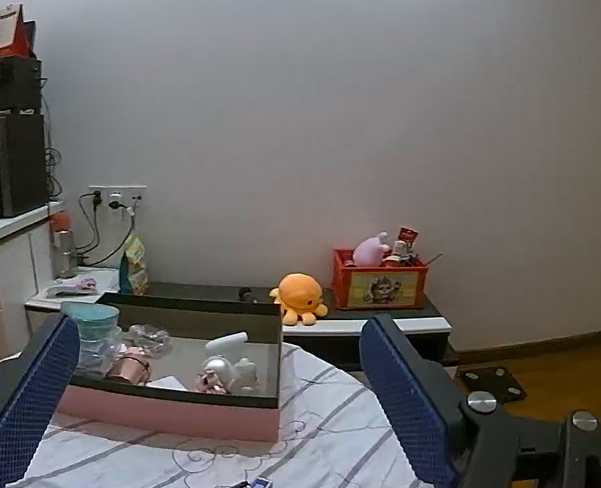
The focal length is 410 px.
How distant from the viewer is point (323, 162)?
5.013 ft

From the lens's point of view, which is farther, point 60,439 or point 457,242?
point 457,242

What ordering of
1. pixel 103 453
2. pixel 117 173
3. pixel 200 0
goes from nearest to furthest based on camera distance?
pixel 103 453 < pixel 200 0 < pixel 117 173

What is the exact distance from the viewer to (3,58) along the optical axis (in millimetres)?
1051

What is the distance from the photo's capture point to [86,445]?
1.136ft

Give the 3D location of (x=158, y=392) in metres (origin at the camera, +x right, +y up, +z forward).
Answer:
(-0.137, -0.154, 0.382)

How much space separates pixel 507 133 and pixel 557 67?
0.45 m

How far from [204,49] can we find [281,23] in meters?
0.31

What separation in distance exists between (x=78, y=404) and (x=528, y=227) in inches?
72.38

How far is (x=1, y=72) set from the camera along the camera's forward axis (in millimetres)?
1059

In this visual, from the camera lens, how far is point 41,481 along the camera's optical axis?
281 millimetres

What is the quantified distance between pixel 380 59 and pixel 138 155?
3.294 ft

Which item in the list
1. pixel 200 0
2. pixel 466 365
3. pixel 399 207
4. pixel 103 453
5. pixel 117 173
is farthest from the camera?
pixel 466 365

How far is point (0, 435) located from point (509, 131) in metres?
1.85

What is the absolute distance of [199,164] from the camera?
58.67 inches

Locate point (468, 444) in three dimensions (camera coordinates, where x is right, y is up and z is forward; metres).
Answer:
(0.037, -0.042, 0.075)

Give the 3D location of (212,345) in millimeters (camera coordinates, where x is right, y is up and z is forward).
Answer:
(-105, -127, 495)

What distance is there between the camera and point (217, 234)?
1.56 m

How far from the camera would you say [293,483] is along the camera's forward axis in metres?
0.34

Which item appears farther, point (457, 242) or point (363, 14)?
point (457, 242)

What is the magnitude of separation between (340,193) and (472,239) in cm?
62.5

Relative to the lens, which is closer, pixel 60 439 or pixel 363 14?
pixel 60 439

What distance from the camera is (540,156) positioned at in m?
1.60
